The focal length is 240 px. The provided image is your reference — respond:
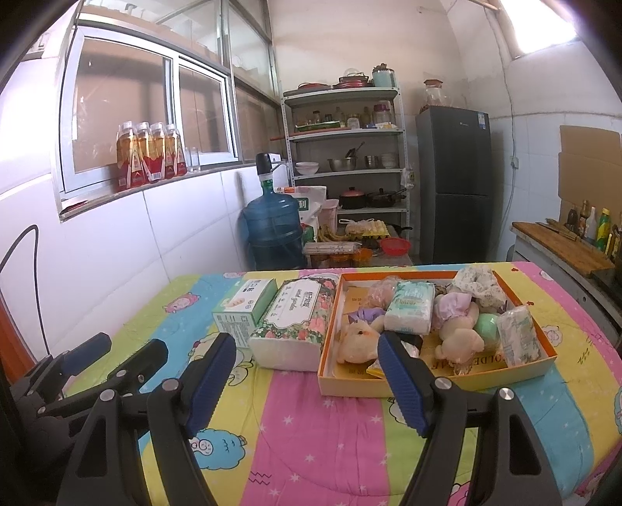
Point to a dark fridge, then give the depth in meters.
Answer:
[455, 183], 1.534 meters

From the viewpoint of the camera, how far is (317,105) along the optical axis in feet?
6.125

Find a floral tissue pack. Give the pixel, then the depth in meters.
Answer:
[295,319], 0.272 meters

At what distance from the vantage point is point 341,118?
6.133 feet

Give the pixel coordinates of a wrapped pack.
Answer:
(519, 339)

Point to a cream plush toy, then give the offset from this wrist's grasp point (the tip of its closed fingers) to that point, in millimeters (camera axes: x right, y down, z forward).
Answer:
(356, 341), offset (52, 40, 126)

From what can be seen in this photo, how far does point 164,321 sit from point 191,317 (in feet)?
0.221

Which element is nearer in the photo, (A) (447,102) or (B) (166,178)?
(B) (166,178)

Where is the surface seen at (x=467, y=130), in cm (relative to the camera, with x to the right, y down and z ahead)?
(123.2, -109.1, 129.4)

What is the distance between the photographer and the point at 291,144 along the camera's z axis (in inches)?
73.62

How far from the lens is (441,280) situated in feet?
1.234

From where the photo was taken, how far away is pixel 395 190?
6.904 feet

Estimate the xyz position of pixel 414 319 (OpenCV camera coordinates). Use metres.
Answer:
(0.117, 0.052, 0.243)

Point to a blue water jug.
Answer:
(271, 230)

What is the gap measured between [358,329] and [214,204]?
787 mm

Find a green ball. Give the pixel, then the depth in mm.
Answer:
(486, 326), 228 mm

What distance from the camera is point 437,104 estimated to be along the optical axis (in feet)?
4.892

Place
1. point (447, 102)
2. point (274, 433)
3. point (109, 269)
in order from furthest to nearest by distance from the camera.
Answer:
1. point (447, 102)
2. point (109, 269)
3. point (274, 433)

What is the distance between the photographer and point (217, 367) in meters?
0.090

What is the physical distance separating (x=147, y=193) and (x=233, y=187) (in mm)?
532

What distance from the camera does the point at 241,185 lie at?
108.1 centimetres

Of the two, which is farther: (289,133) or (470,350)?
(289,133)

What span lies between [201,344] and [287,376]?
0.158 m
